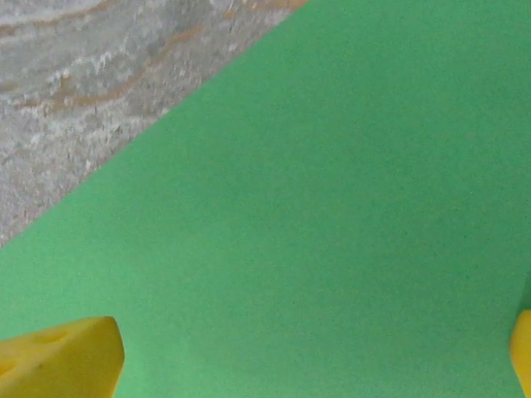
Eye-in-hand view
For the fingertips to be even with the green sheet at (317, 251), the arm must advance 0.7 inches.
